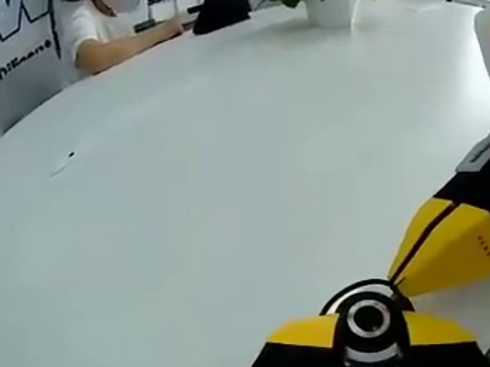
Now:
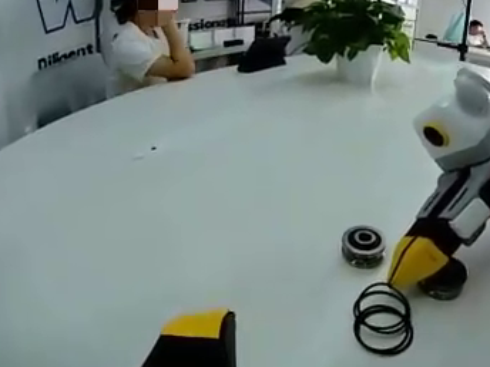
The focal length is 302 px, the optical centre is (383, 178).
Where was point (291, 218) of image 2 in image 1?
[233, 259]
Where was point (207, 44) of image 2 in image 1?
[170, 15]
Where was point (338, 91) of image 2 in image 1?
[311, 39]
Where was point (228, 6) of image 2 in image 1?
out of view
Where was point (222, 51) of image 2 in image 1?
[186, 19]
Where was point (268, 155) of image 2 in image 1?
[208, 139]
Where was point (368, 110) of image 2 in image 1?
[349, 56]
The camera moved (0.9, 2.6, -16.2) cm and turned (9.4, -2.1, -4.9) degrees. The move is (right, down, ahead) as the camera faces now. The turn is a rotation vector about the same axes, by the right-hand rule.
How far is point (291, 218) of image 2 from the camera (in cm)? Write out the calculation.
Same point in image 1: (233, 259)
Lens distortion: too large to triangulate
Estimated depth ~ 32.4 cm
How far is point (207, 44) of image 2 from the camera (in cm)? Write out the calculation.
Same point in image 1: (170, 15)
Lens distortion: too large to triangulate
Estimated depth ~ 199.0 cm
